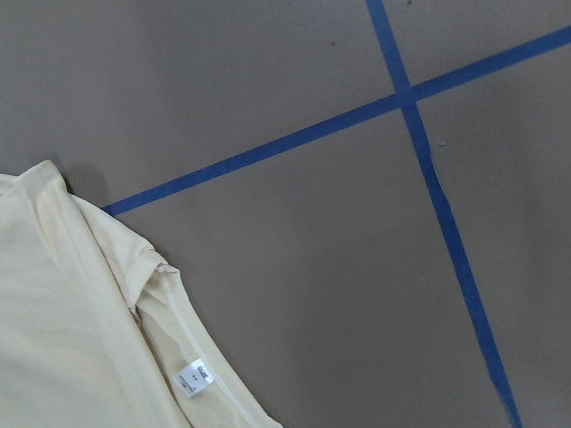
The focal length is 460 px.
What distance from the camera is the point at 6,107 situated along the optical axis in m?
0.382

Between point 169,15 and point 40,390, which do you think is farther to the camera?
point 40,390

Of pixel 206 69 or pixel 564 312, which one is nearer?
pixel 564 312

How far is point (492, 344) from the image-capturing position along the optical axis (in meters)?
0.298

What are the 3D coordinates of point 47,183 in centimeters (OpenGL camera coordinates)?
(-18.8, 2.4, -36.3)

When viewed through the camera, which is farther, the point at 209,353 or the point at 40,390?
the point at 40,390

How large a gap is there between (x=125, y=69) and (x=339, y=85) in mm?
166

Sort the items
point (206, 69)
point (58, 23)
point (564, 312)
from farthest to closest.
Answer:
1. point (58, 23)
2. point (206, 69)
3. point (564, 312)

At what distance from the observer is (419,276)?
1.008 ft

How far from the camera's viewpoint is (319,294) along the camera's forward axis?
1.064 ft

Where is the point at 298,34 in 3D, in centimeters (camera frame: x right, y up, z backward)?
(0.9, 12.4, -31.9)

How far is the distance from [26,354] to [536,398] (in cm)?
38.7

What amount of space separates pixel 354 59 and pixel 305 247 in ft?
0.435

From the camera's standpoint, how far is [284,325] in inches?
13.05

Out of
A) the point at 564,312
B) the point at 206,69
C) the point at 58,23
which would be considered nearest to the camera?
the point at 564,312

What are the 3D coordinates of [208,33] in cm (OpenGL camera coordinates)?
(-5.6, 13.1, -33.5)

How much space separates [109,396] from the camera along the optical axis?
1.186 ft

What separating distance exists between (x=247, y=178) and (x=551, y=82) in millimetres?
205

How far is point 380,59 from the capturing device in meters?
0.307

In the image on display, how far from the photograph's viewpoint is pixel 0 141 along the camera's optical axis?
385 mm

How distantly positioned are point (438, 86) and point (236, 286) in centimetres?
19.6

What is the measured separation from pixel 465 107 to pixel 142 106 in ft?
0.760

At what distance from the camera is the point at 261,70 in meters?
0.327
